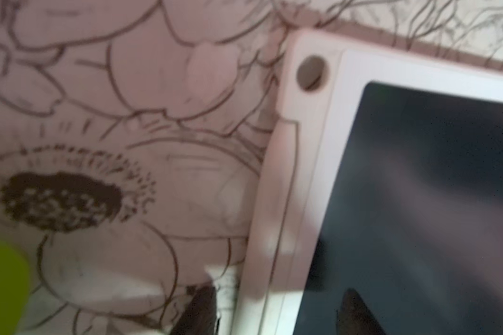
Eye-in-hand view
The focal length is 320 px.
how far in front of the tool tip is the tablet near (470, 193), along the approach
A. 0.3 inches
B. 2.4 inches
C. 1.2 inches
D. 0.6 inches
C
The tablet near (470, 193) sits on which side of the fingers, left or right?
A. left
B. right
B
